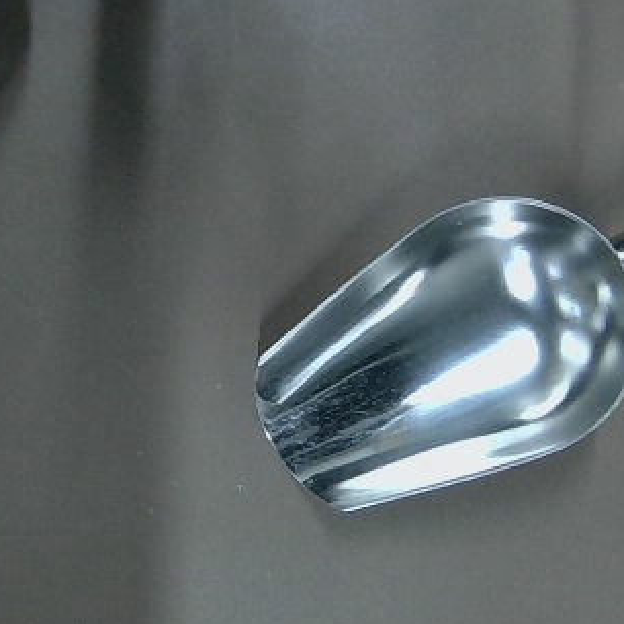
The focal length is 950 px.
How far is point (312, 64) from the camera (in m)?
0.390
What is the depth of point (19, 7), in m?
0.400
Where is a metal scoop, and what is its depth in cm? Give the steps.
Position in the image: (457, 352)
Edge pixels: (538, 202), (605, 419)
Apparent size = √((605 − 538)² + (419 − 202)²) = 227 px
True size ≈ 8.3 cm
Depth = focal length × true size ÷ apparent size = 950 × 8.3 ÷ 227 = 34.7 cm
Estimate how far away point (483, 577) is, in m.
0.385
